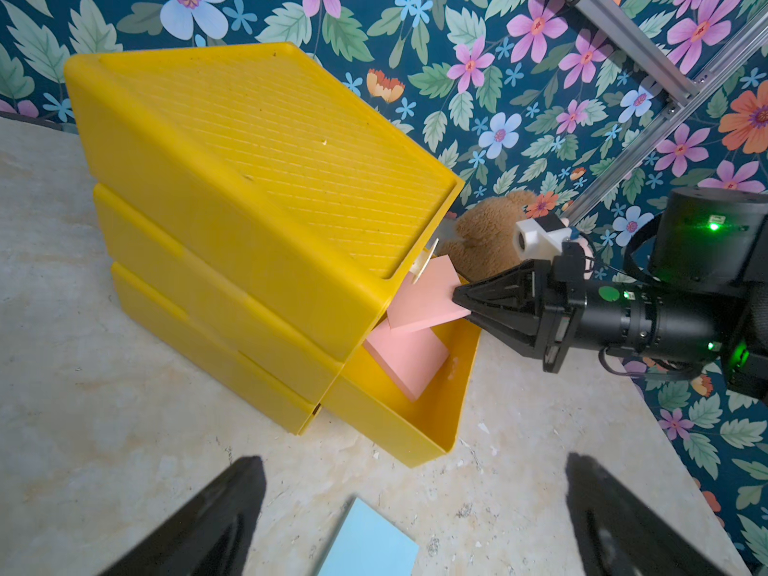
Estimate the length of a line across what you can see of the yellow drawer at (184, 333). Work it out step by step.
Actual size ≈ 19.7 cm
Endpoints: (114, 283), (309, 422)
Size in the image = sqrt((309 - 114)^2 + (422 - 283)^2) = 239 px
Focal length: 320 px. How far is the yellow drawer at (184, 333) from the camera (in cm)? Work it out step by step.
Depth = focal length * actual size / size in the image = 320 * 19.7 / 239 = 26.4 cm
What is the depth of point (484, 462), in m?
0.411
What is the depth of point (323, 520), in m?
0.296
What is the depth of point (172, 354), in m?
0.311
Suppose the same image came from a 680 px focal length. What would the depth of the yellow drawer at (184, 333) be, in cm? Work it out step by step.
Depth = focal length * actual size / size in the image = 680 * 19.7 / 239 = 56.1 cm
